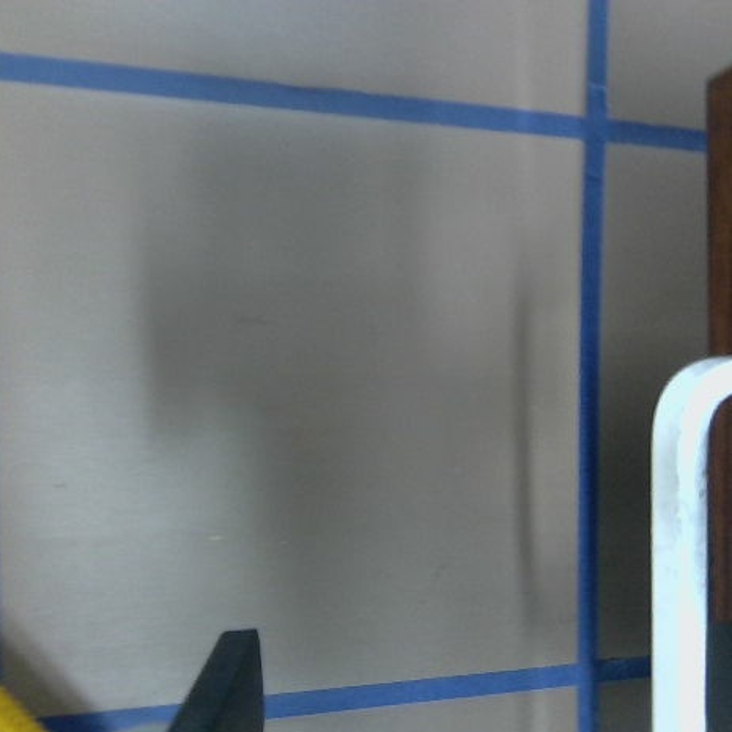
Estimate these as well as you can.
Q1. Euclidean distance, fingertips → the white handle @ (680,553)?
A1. 6.2 centimeters

